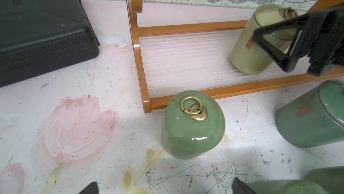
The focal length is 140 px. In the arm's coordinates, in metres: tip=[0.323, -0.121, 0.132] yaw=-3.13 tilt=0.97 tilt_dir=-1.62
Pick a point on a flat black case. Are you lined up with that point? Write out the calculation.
Flat black case: pixel (25, 33)
Spot straight below the gripper: (158, 190)
Offset right in the picture ≈ -0.214 m
Offset up in the picture ≈ 0.197 m
Picture right, in the arm's axes = (cos(yaw), sin(yaw)) = (cos(-3.13), sin(-3.13)) = (-1.000, -0.012)
Picture up, in the arm's axes = (-sin(yaw), cos(yaw)) = (0.012, -1.000)
Move = offset right × picture right + offset up × picture up = -0.214 × (-1.000, -0.012) + 0.197 × (0.012, -1.000) = (0.216, -0.194) m
New position = tip + move = (0.323, -0.121) + (0.216, -0.194) = (0.539, -0.315) m
Distance to move = √(0.216² + (-0.194)²) = 0.290 m
Lined up (within 0.02 m)? 0.290 ≥ 0.02, so no
